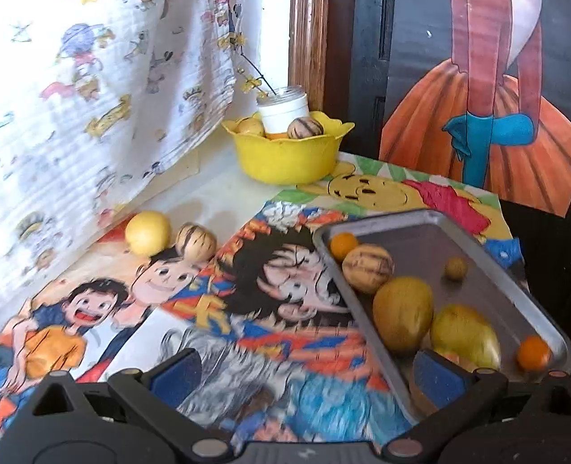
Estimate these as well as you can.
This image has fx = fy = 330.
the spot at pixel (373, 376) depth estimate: 24.8 cm
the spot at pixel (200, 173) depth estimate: 57.8 cm
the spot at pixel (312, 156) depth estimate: 51.4 cm
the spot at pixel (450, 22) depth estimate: 63.4 cm
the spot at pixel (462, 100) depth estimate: 72.3 cm
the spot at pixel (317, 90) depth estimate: 64.4 cm
